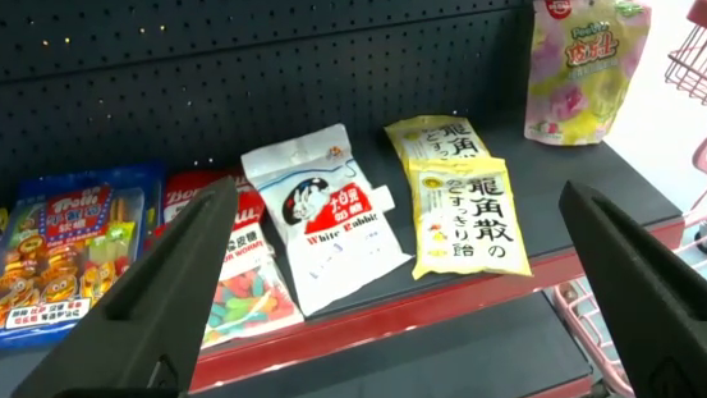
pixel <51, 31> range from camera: 465 mm
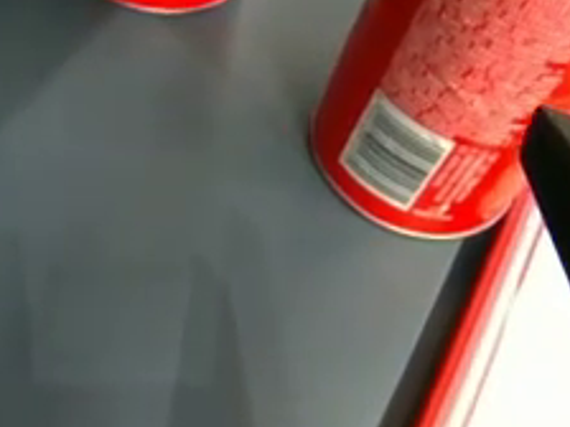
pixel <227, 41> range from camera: 285 mm
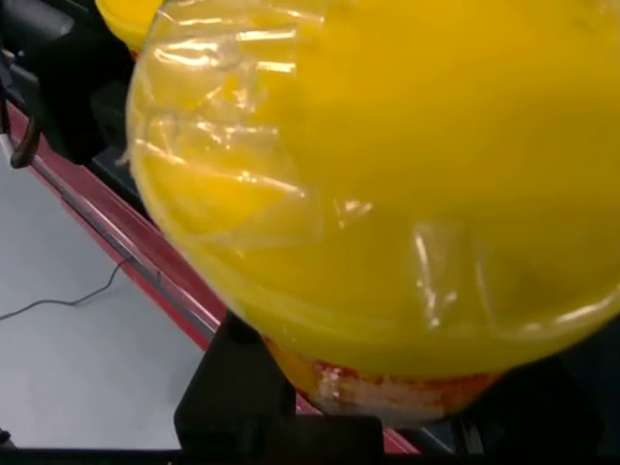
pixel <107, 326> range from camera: 1339 mm
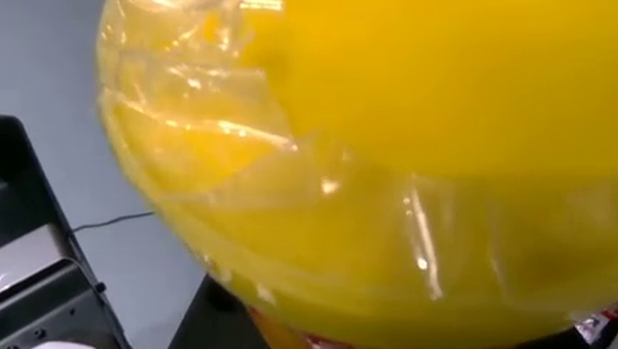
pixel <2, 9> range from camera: 1880 mm
